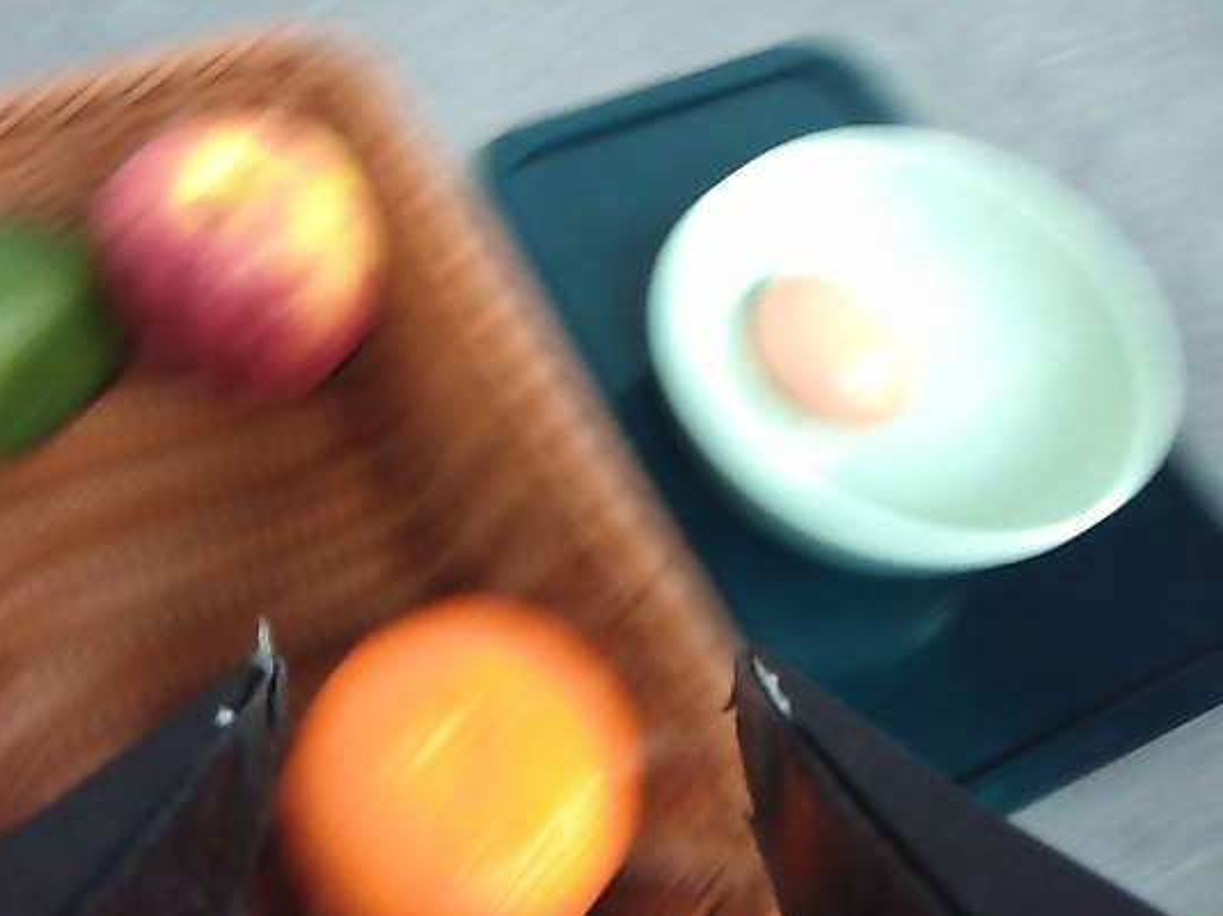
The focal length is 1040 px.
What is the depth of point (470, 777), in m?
0.21
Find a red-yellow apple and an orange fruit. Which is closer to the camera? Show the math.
Red-yellow apple: pixel (239, 230), depth ~ 26.5 cm
Orange fruit: pixel (461, 777), depth ~ 21.5 cm
Compare the depths: 21.5 < 26.5
Closer to the camera: orange fruit
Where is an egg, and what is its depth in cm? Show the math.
Location: (827, 353)
Edges: (756, 296), (901, 411)
Apparent size = sqrt((901 - 756)**2 + (411 - 296)**2) = 185 px
Actual size ~ 6.2 cm
Depth = focal length * actual size / apparent size = 1040 * 6.2 / 185 = 34.9 cm
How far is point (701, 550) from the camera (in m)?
0.32
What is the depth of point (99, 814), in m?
0.09
